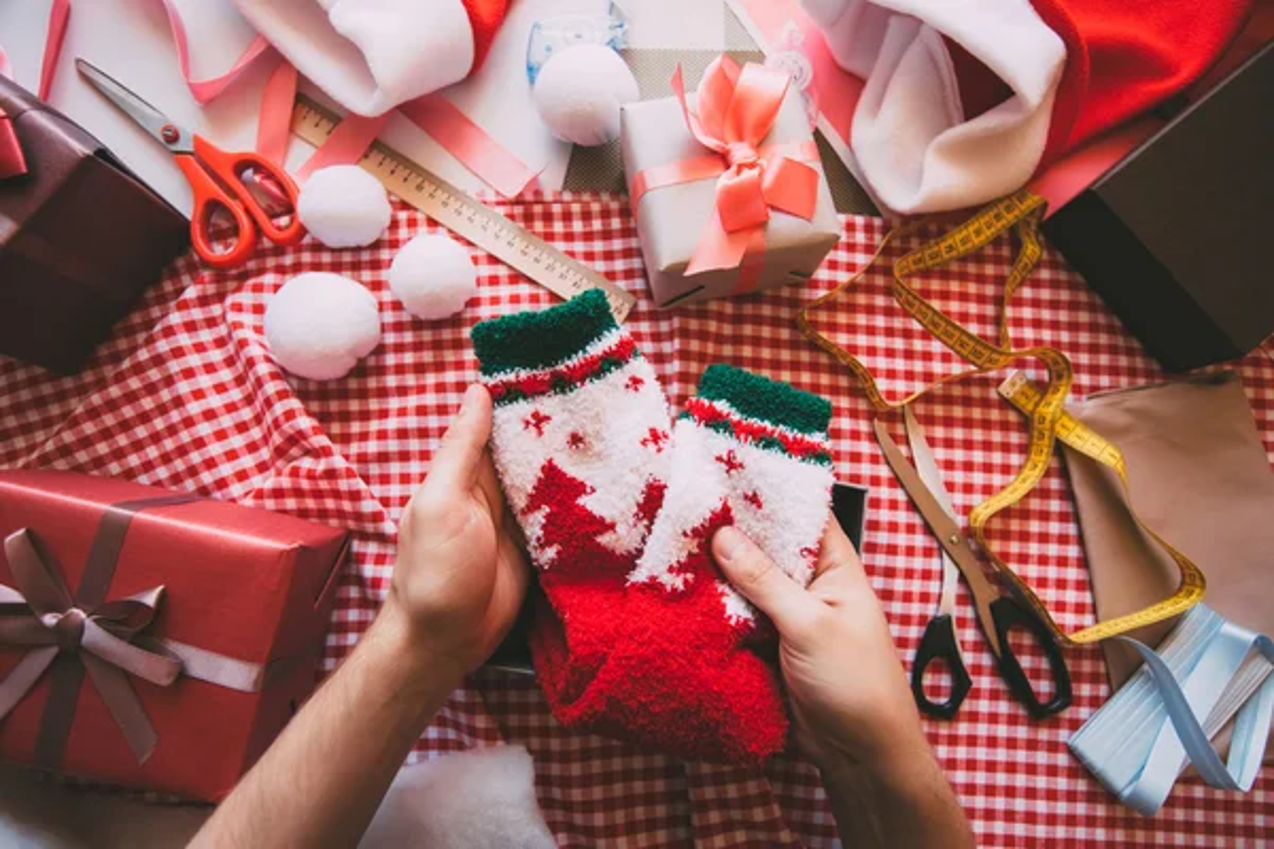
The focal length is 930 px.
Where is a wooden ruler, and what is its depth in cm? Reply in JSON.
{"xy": [466, 215], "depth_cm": 57.2}
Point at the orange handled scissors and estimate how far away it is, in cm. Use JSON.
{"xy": [213, 181], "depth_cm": 56.0}
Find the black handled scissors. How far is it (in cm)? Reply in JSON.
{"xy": [979, 586], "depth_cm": 55.0}
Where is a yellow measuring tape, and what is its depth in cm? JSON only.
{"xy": [1018, 393], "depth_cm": 56.9}
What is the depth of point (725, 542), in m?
0.488
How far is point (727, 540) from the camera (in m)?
0.488
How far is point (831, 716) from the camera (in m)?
0.467
